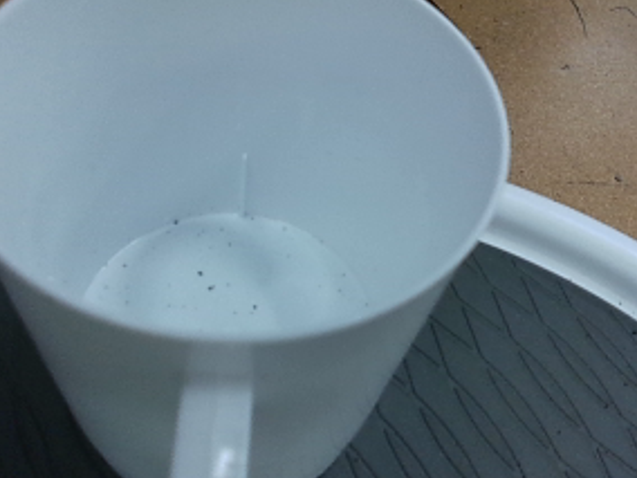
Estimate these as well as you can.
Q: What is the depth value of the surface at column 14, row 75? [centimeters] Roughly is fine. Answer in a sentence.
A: Looking through the camera, the surface at column 14, row 75 is about 10 centimeters away.
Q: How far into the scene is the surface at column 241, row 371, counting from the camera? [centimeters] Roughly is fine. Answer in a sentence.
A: The surface at column 241, row 371 is at a depth of 7 centimeters.
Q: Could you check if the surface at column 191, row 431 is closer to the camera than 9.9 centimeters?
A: Yes.
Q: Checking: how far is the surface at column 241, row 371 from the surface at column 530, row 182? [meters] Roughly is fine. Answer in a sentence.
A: distance from the surface at column 241, row 371 to the surface at column 530, row 182 is roughly 0.41 meters
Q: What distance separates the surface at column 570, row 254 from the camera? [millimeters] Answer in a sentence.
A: In camera coordinates, the surface at column 570, row 254 has a depth of 177 millimeters.
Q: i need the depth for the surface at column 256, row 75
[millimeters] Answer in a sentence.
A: Relative to the camera, the surface at column 256, row 75 sits at a depth of 126 millimeters.
